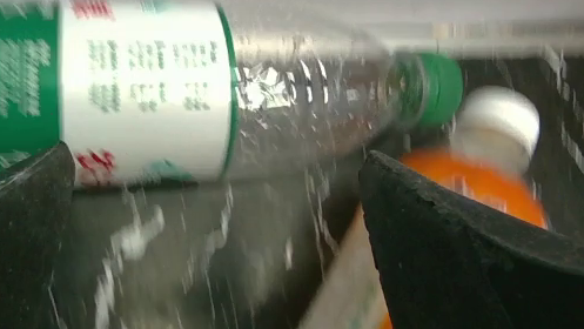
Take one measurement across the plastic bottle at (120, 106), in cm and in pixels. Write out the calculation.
Physical size ≈ 5.8 cm
Opposite edges: (115, 0), (125, 182)
Apparent size = √((125 - 115)² + (182 - 0)²) = 182 px
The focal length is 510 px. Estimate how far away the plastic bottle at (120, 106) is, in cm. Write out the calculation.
Depth = focal length · physical size / apparent size = 510 · 5.8 / 182 = 16.3 cm
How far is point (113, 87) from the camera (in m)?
0.151
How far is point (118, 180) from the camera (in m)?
0.169
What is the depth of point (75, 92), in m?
0.148
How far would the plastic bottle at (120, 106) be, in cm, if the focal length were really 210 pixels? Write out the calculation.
Depth = focal length · physical size / apparent size = 210 · 5.8 / 182 = 6.7 cm
